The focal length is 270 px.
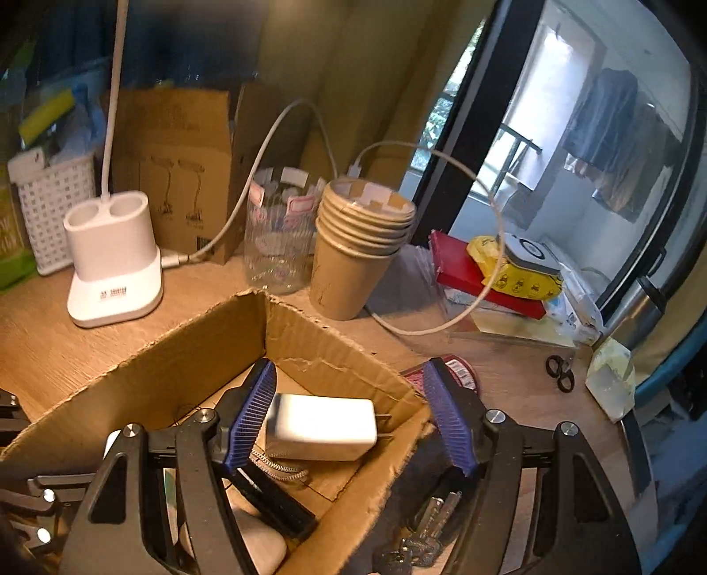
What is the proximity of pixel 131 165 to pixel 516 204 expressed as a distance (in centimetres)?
222.8

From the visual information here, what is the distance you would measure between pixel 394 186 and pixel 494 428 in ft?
1.07

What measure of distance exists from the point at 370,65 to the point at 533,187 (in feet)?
6.70

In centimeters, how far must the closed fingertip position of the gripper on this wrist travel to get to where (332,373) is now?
3.7

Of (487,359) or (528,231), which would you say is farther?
(528,231)

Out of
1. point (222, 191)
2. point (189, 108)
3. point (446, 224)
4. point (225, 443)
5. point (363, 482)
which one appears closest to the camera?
point (225, 443)

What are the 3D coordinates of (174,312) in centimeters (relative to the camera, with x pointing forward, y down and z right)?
(20.0, 2.0, -15.0)

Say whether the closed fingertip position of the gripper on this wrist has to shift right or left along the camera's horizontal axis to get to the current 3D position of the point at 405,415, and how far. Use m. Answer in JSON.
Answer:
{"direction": "right", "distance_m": 0.031}

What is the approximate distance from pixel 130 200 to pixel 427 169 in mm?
459

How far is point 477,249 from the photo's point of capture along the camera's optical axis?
0.33 m

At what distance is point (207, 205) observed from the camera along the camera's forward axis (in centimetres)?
21.6

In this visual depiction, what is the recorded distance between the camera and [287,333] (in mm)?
168

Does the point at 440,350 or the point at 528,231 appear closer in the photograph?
the point at 440,350

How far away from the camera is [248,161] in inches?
8.57

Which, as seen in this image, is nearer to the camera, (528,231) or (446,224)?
(446,224)

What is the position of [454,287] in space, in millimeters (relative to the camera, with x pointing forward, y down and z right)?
(303, -2, 123)

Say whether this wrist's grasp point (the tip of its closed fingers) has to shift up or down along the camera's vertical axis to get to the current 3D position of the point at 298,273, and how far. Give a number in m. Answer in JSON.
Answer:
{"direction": "up", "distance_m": 0.051}

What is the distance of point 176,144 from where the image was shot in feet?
0.57

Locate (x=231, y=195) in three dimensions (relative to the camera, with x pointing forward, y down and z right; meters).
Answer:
(0.217, -0.083, -0.105)

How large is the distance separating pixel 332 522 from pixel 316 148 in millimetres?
357

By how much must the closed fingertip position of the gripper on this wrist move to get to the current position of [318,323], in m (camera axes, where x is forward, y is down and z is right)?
(0.023, -0.017, -0.018)

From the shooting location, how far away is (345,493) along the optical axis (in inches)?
4.88

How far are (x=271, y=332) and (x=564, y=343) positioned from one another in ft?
1.30

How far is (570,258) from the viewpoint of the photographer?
1726mm

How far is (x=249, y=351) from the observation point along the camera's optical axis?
178mm

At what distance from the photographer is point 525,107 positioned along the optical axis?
1.59 meters

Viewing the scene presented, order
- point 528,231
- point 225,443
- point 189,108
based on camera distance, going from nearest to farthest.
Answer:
point 225,443, point 189,108, point 528,231
